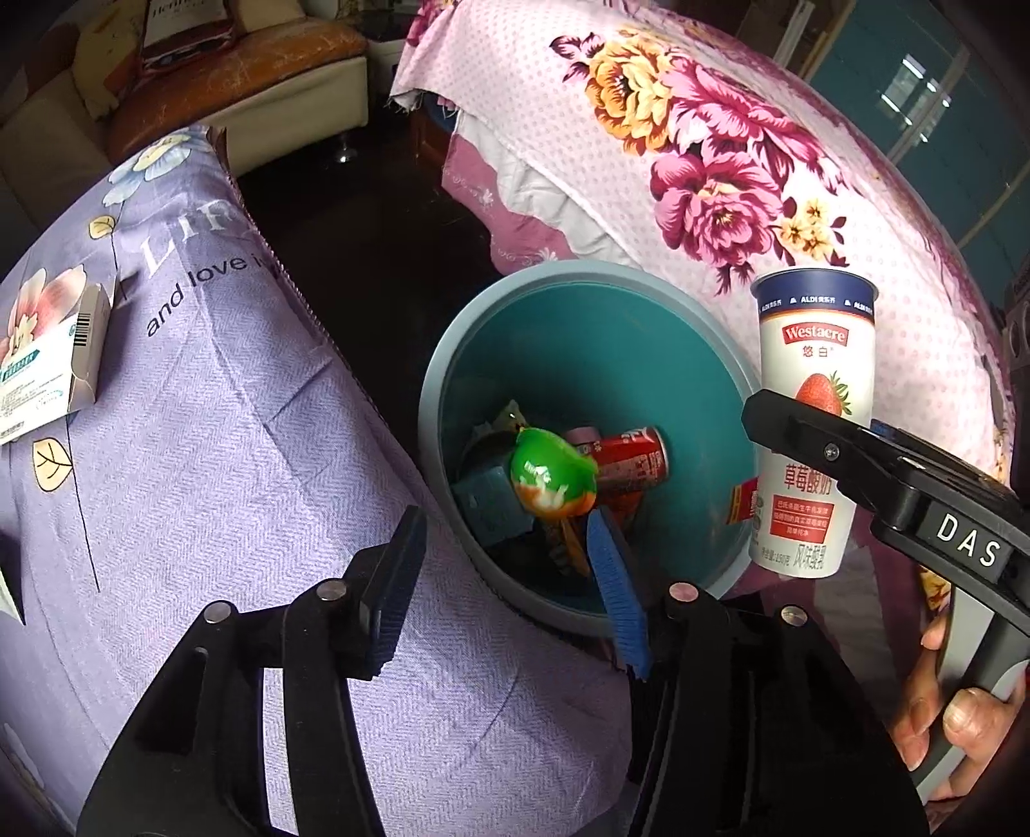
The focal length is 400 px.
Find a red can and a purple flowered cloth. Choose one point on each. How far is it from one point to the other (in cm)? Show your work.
Red can: at (635, 458), depth ~ 32.3 cm
Purple flowered cloth: at (194, 451), depth ~ 12.3 cm
Offset across the image ~ 23.7 cm
Depth offset = 32.3 - 12.3 = 20.0 cm
Straight-line distance = sqrt(offset across the image**2 + depth offset**2) = sqrt(23.7**2 + 20.0**2) = 31.0 cm
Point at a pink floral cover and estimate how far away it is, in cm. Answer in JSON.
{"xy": [709, 161], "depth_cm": 24.8}
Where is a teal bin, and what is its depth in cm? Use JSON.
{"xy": [599, 351], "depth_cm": 33.1}
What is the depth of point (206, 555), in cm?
11.1
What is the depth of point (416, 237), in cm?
84.3
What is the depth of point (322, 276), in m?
0.774
